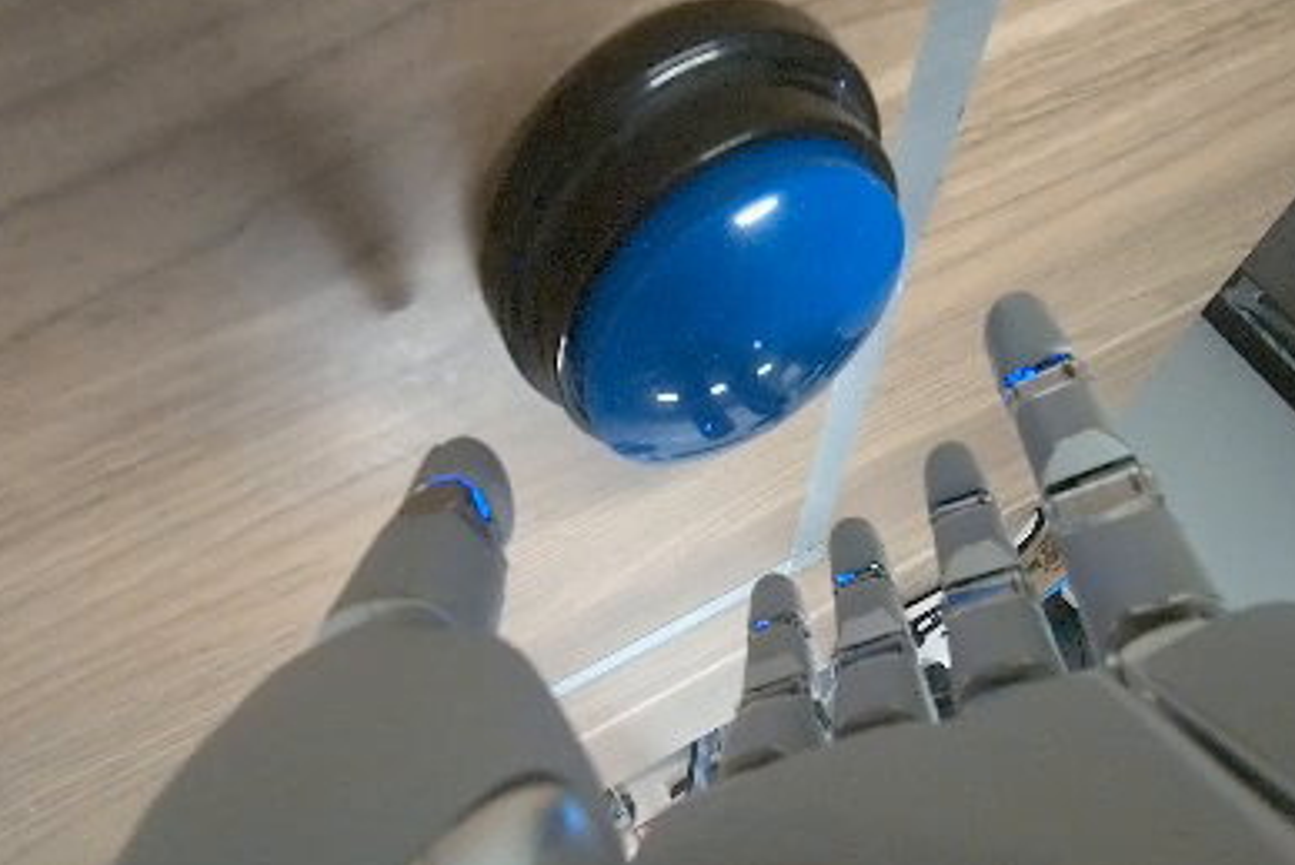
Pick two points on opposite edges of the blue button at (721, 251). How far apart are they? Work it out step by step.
Actual span: about 7.5 cm
Endpoints: (554, 83), (839, 369)
Span in pixels = sqrt((839 - 554)^2 + (369 - 83)^2) = 404 px
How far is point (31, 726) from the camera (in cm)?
19.3
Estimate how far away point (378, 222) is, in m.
0.129
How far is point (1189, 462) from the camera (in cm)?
167.8
